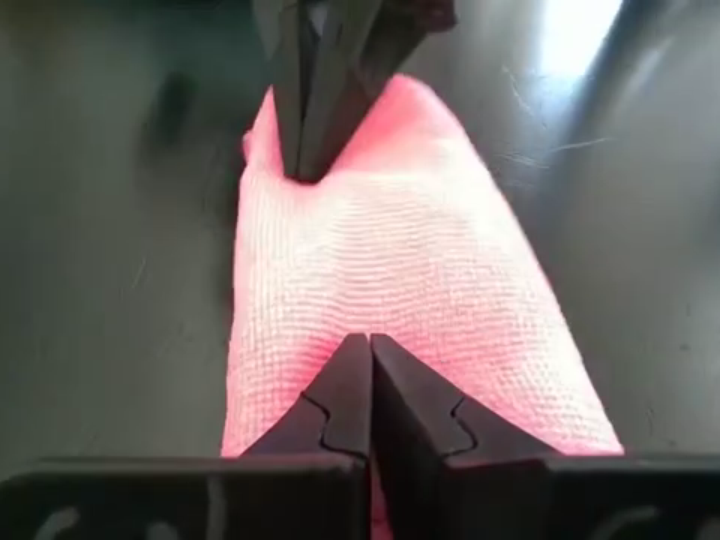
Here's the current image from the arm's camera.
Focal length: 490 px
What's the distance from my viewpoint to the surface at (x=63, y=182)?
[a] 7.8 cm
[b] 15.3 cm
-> [b] 15.3 cm
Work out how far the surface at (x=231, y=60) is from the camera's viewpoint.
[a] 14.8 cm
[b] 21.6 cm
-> [b] 21.6 cm
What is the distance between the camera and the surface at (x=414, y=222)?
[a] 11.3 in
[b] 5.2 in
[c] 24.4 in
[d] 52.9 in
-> [b] 5.2 in
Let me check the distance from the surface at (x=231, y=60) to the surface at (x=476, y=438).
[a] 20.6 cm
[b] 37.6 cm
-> [a] 20.6 cm
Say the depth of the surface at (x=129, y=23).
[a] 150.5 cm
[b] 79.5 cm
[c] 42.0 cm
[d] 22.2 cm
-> [d] 22.2 cm
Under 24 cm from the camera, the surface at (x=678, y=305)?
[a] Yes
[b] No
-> [a] Yes
